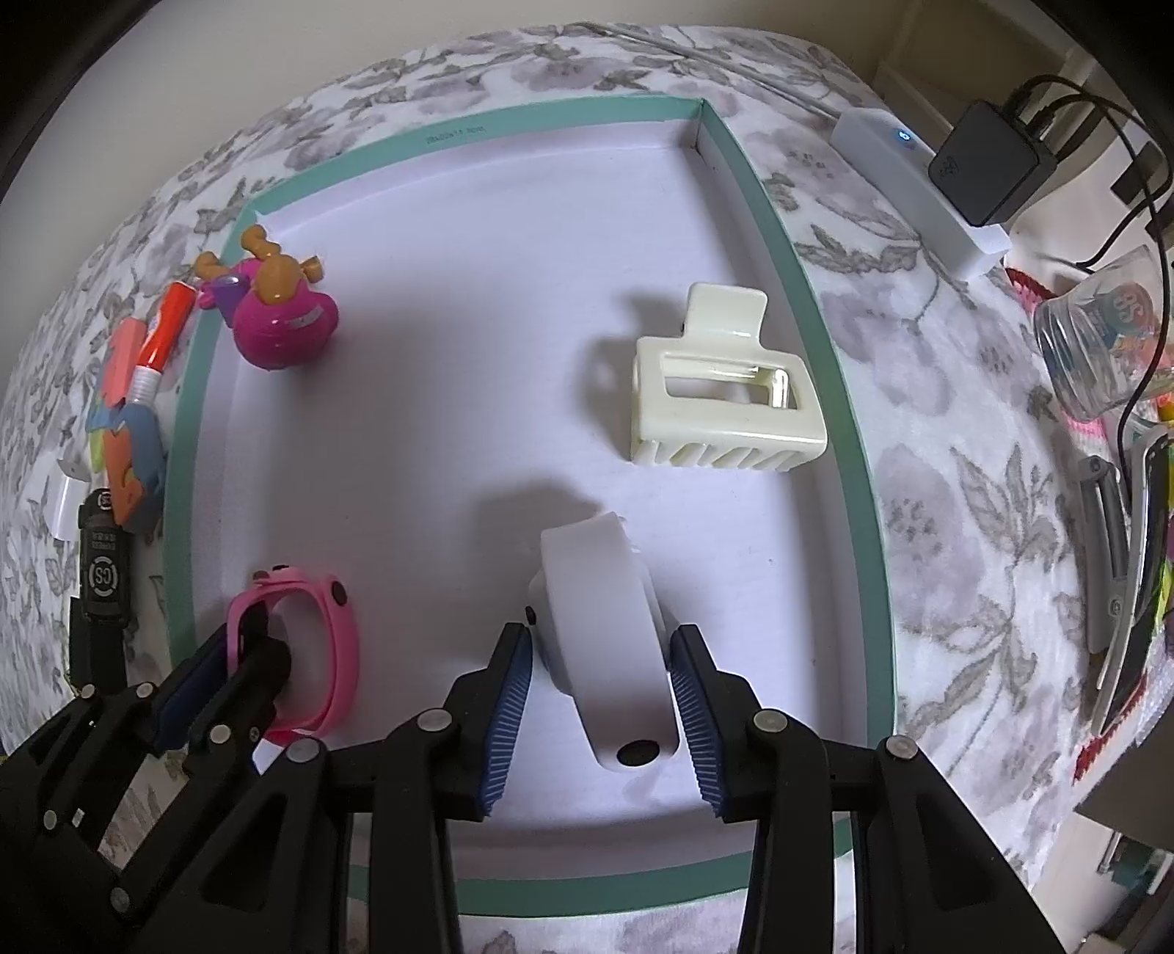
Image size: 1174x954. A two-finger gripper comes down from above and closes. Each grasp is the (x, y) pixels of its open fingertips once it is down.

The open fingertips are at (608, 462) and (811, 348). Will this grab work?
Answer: No

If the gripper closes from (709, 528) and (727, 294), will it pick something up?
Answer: Yes

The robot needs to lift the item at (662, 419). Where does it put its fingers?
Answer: [[652, 281], [707, 543]]

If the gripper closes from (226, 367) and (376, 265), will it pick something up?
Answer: Yes

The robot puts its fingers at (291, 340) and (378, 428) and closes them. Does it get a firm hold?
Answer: No

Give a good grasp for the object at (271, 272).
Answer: [[263, 397], [335, 277]]

